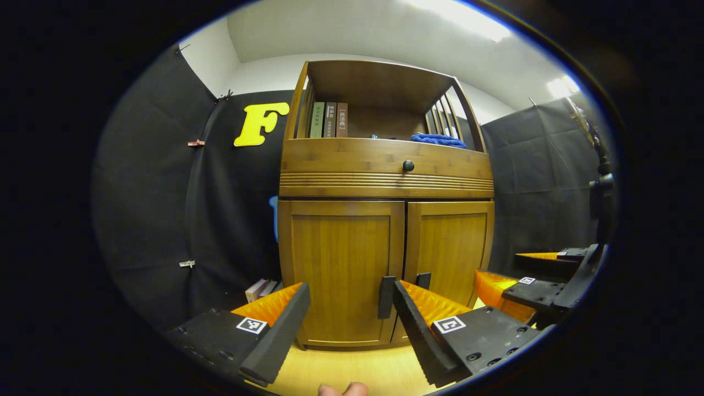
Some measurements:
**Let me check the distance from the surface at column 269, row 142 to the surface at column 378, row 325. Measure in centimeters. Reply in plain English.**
The distance is about 95.9 centimetres.

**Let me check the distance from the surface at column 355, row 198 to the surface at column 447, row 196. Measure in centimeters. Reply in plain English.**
The distance is about 21.5 centimetres.

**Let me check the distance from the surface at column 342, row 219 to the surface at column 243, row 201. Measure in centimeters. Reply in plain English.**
The distance is about 62.9 centimetres.

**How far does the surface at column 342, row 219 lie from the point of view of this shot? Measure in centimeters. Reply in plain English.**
I'd say 36.8 centimetres.

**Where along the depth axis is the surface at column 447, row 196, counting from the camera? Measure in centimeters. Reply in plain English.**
Looks like 36.4 centimetres.

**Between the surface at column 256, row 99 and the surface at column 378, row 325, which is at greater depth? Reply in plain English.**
Looks like the surface at column 256, row 99.

